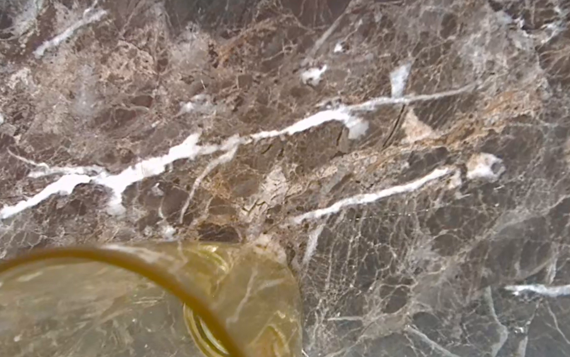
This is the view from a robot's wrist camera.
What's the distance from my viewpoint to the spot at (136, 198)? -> 9.1in.
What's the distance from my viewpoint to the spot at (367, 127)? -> 8.4in.
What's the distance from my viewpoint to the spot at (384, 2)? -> 8.5in.
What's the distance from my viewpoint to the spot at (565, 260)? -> 7.7in.
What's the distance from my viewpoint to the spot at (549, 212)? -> 7.8in.
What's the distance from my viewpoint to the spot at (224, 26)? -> 9.0in.
